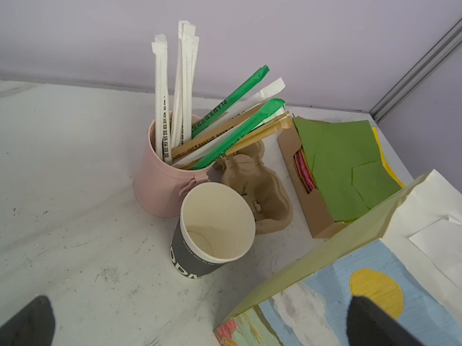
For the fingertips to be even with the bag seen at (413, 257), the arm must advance 129 millimeters.
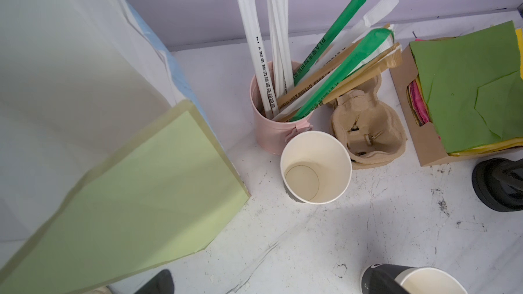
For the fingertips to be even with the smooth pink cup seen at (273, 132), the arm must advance 207 millimeters.
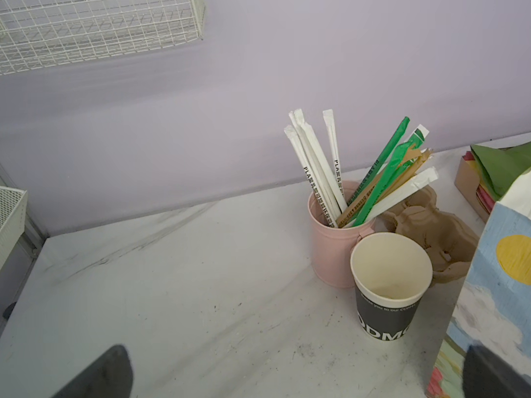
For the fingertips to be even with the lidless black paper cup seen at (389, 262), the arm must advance 266 millimeters.
